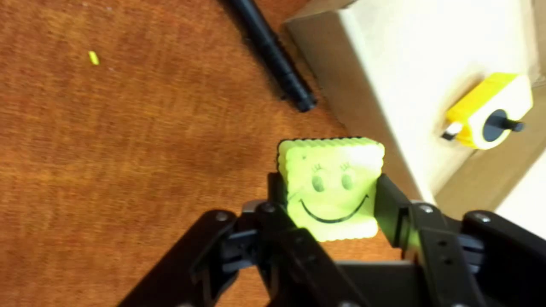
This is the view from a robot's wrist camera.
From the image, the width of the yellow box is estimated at 45 millimetres.
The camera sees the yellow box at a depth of 148 millimetres.
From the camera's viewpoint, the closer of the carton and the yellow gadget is the carton.
